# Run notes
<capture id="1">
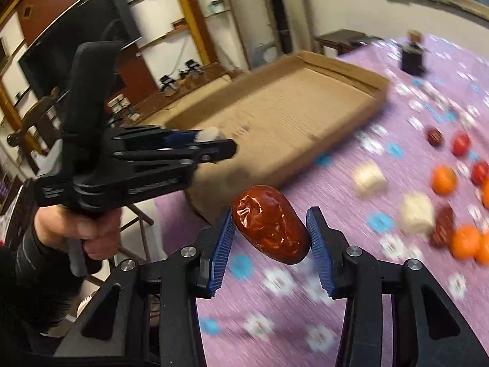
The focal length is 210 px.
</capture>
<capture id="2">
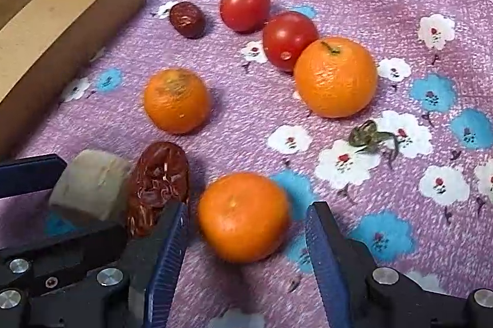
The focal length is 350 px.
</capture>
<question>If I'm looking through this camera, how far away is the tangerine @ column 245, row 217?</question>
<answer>0.112 meters</answer>
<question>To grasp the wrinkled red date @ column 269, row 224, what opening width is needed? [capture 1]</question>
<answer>0.029 meters</answer>
